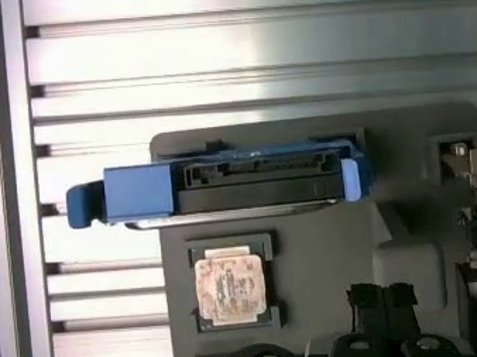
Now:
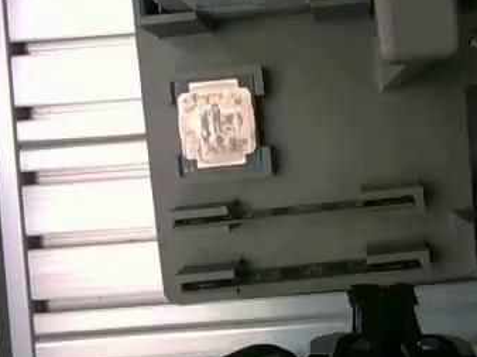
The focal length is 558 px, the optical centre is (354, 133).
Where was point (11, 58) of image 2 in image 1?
[41, 218]
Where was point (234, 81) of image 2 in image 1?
[246, 248]
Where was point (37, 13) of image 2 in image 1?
[64, 177]
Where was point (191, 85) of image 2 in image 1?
[207, 252]
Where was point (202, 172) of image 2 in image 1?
[218, 329]
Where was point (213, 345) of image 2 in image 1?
out of view
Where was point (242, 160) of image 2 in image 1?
[253, 319]
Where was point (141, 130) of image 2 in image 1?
[161, 284]
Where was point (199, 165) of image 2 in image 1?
[215, 323]
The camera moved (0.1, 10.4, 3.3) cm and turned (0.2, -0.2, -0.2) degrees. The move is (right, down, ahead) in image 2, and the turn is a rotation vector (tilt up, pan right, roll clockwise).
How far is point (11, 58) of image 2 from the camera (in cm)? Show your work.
Match in image 1: (41, 218)
Lens distortion: small
With the camera's turn undone = (41, 218) rotated by (-0.2, 0.2, 0.2) degrees = (43, 219)
Disparity in y = 219 - 58 = 161 px
Pixels from centre = 219 - 133 = 86 px
Depth = (focal length × move down - pixels from centre × move ahead) / disparity = (558 × 10.4 - 86 × 3.3) / 161 = (5803.2 - 283.8) / 161 = 5519.4 / 161 = 34.3 cm
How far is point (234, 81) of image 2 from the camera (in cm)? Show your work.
Match in image 1: (246, 248)
Lens distortion: small
With the camera's turn undone = (246, 248) rotated by (-0.2, 0.2, 0.2) degrees = (248, 250)
Disparity in y = 250 - 81 = 169 px
Pixels from centre = 250 - 133 = 117 px
Depth = (focal length × move down - pixels from centre × move ahead) / disparity = (558 × 10.4 - 117 × 3.3) / 169 = (5803.2 - 386.1) / 169 = 5417.1 / 169 = 32.1 cm
